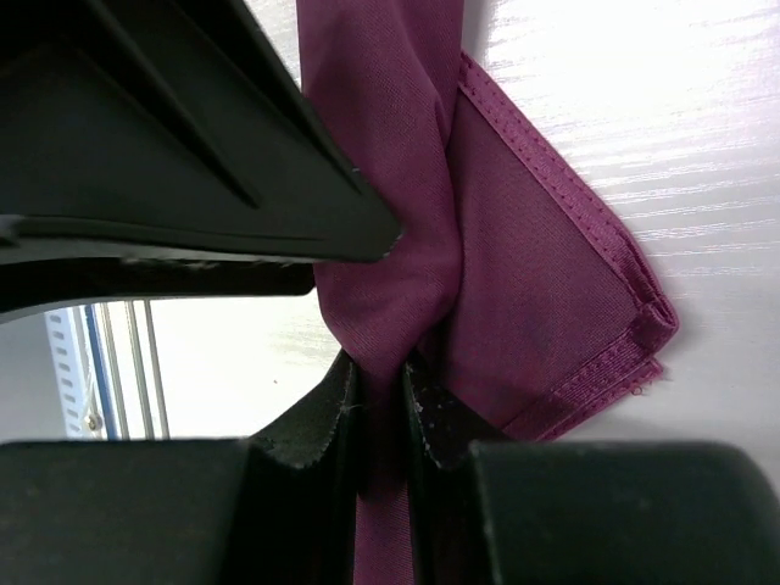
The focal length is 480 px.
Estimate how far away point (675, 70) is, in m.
0.10
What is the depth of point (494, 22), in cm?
11.9
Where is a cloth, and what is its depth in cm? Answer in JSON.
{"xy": [538, 311], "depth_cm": 12.4}
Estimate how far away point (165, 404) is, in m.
0.25
